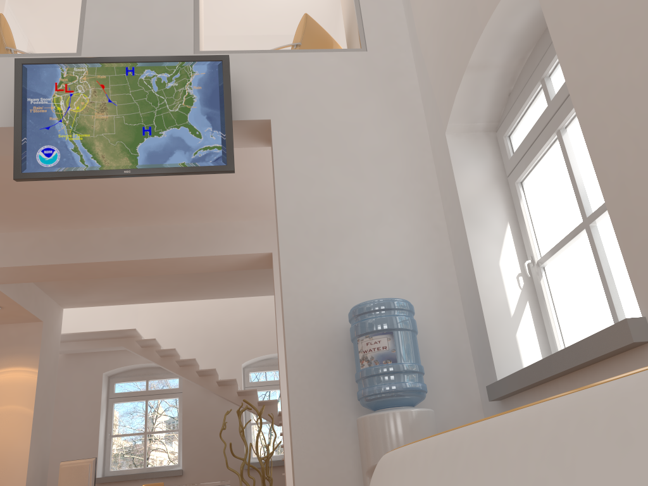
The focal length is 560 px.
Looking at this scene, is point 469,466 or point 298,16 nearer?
point 469,466

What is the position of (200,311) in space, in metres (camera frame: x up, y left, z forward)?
(-1.20, 2.17, 9.91)

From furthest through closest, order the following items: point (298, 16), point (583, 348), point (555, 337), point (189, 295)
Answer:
point (189, 295)
point (298, 16)
point (555, 337)
point (583, 348)

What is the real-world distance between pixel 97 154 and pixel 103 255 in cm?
266

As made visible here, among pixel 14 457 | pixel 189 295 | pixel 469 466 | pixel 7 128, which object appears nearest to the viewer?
pixel 469 466

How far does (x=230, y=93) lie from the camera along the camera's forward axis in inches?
149

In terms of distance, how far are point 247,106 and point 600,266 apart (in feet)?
8.32

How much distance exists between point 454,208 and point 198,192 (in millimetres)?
2961

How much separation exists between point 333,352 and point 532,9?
2152 mm

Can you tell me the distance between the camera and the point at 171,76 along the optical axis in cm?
377

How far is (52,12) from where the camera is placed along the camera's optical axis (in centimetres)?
423

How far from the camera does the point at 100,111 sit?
3.69 meters

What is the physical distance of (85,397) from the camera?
918cm

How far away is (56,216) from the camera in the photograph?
5817 millimetres

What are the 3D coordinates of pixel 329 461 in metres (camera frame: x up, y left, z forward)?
(-1.20, -0.03, 3.10)

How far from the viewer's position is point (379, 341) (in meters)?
2.96

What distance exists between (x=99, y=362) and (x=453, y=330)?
7655 millimetres

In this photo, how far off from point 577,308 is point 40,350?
6.93 meters

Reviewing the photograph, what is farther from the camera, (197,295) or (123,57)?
(197,295)

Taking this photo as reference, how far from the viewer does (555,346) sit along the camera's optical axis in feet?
10.00

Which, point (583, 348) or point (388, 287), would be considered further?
point (388, 287)

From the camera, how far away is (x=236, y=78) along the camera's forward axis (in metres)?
4.09

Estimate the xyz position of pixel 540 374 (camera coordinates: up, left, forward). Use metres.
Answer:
(-0.57, -0.93, 2.42)
